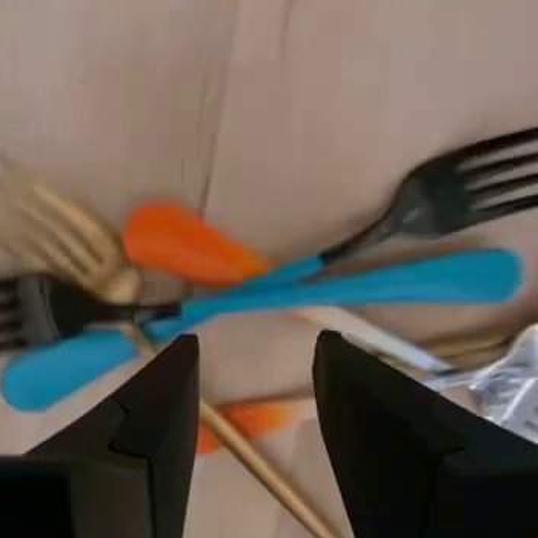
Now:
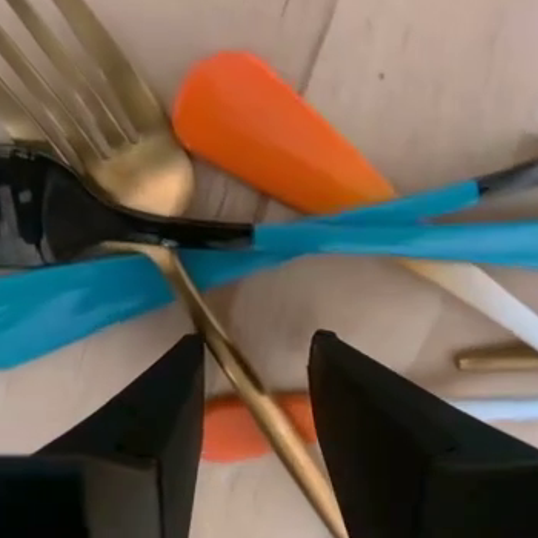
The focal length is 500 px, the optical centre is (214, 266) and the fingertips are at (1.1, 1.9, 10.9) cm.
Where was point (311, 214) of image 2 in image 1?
[221, 288]
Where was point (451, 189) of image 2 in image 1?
[312, 257]
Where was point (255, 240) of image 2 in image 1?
[187, 309]
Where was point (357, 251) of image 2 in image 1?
[256, 307]
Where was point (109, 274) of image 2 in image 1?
[99, 342]
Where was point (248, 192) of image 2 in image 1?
[178, 281]
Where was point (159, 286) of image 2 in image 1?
[129, 346]
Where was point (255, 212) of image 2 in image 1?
[185, 292]
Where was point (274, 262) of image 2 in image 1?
[201, 321]
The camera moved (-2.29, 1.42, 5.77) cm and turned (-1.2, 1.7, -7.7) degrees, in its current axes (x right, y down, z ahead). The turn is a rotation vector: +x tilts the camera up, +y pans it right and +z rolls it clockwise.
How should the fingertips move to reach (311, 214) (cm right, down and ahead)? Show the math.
Match in image 1: (221, 288)
Lens distortion: small
Without the rotation = (221, 288) rotated by (1.2, -1.7, 7.7) degrees = (204, 277)
Disparity in x = 204 - 311 = -107 px
Pixels from centre = 204 - 214 = -10 px
Depth = (focal length * move right - pixels from centre * move ahead) / disparity = (500 * (-2.29) - (-10) * 5.77) / (-107) = (-1145 - (-57.7)) / (-107) = -1087.3 / (-107) = 10.2 cm
Right of the camera = (x - centre x) * depth / focal length = (311 - 214) * 10.2 / 500 = 2.0 cm
Down from the camera = (y - centre y) * depth / focal length = (214 - 266) * 10.2 / 500 = -1.1 cm
From the fingertips = (right, down, depth) - fingertips = (2.0, -1.1, 10.2) - (1.1, 1.9, 10.9) = (0.9, -3.0, -0.7) cm
Between the fingers? no
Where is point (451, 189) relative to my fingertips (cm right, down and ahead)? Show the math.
Match in image 1: (312, 257)
Lens distortion: small
Without the rotation = (312, 257) rotated by (1.2, -1.7, 7.7) degrees = (298, 259)
Disparity in x = 298 - 451 = -153 px
Pixels from centre = 298 - 214 = 84 px
Depth = (focal length * move right - pixels from centre * move ahead) / disparity = (500 * (-2.29) - 84 * 5.77) / (-153) = (-1145 - 484.68) / (-153) = -1629.68 / (-153) = 10.7 cm
Right of the camera = (x - centre x) * depth / focal length = (451 - 214) * 10.7 / 500 = 5.1 cm
Down from the camera = (y - centre y) * depth / focal length = (189 - 266) * 10.7 / 500 = -1.6 cm
From the fingertips = (right, down, depth) - fingertips = (5.1, -1.6, 10.7) - (1.1, 1.9, 10.9) = (4.0, -3.5, -0.2) cm
Between the fingers? no
